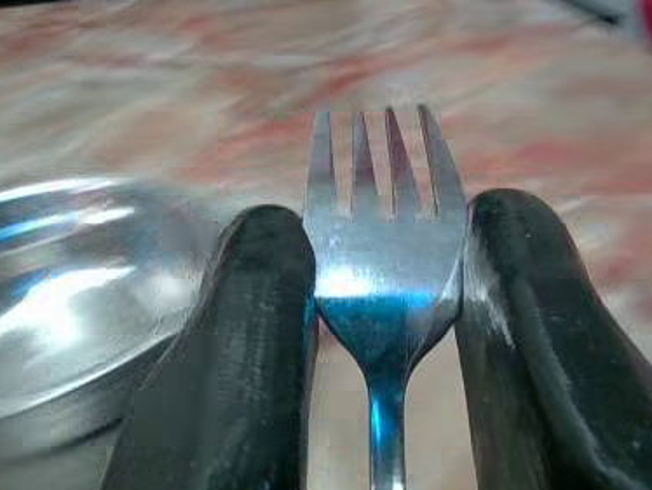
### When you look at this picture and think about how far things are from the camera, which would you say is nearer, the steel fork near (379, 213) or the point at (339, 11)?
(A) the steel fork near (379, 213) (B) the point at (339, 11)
A

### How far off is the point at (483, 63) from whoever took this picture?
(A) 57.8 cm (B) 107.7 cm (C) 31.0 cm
A

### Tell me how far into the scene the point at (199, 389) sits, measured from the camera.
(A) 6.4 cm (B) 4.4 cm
A

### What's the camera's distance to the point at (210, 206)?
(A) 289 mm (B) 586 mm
A

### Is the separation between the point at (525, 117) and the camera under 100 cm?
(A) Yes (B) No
A

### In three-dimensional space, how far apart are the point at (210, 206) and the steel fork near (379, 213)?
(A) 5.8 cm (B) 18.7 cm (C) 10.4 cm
B

